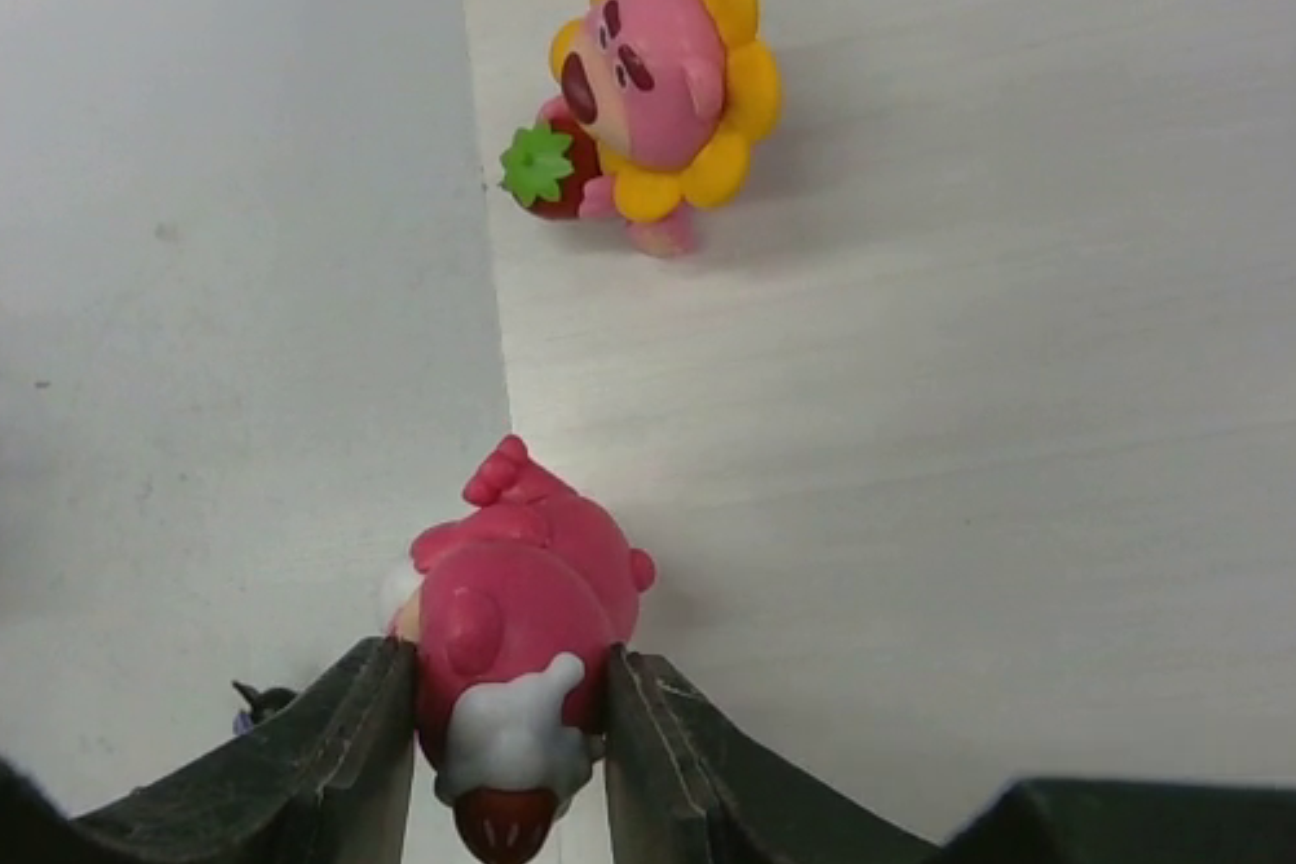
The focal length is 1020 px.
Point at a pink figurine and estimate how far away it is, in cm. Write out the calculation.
Pixel: (516, 596)
Opposite edges: (427, 755), (617, 527)
Apparent span = sqrt((617 - 427)^2 + (755 - 527)^2) = 297 px
Actual span: about 3.8 cm
Distance from the camera = focal length * actual span / apparent span = 1020 * 3.8 / 297 = 13.1 cm
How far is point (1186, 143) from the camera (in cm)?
18.7
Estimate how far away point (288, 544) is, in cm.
59.7
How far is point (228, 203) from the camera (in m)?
0.636
